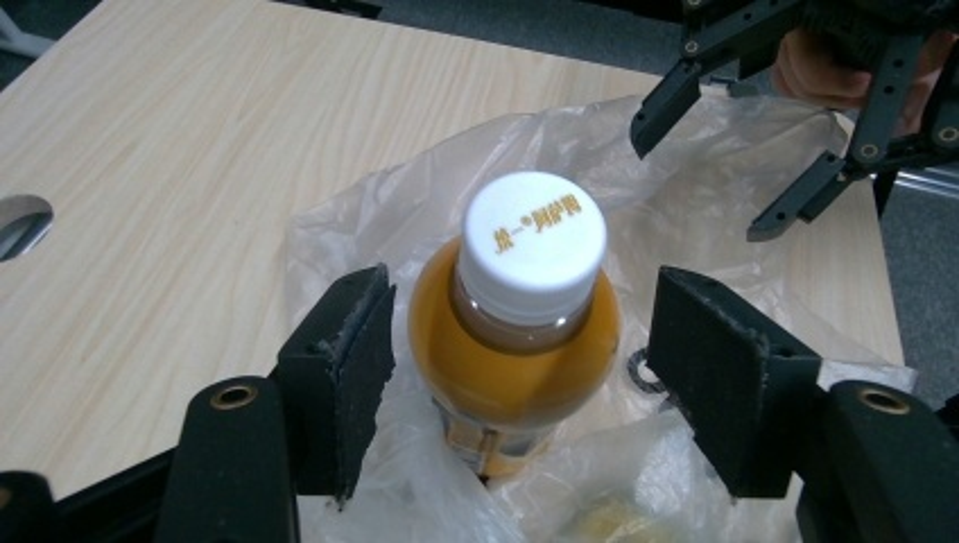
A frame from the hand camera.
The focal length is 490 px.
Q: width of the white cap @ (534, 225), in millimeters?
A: My estimate is 28 mm.
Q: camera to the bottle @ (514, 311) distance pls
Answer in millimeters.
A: The bottle @ (514, 311) sits about 101 mm away.
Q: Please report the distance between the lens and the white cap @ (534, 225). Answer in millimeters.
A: Somewhere near 98 mm.
